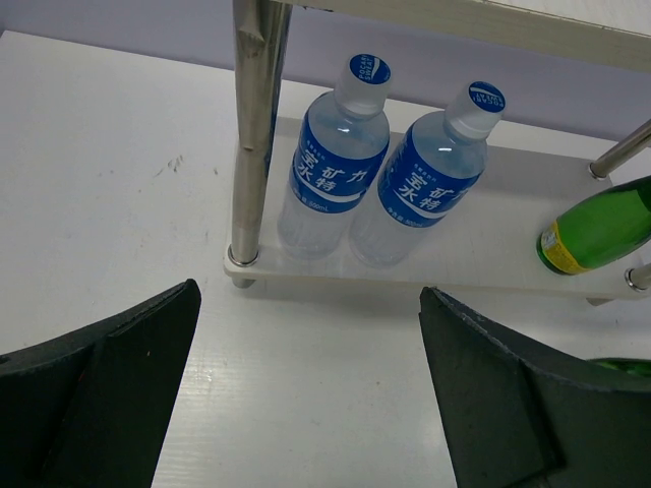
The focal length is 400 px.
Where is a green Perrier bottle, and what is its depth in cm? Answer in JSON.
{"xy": [604, 228], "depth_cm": 37.7}
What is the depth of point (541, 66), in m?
0.56
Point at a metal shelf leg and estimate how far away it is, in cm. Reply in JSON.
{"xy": [260, 20], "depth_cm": 15.8}
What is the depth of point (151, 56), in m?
0.55
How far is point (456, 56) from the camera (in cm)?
54.5
